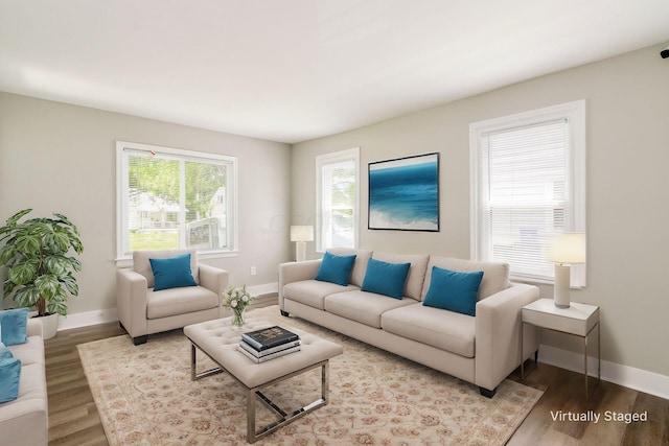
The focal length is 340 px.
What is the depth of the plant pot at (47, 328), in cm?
352.5
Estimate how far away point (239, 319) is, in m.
2.59
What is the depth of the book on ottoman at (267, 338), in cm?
218.0
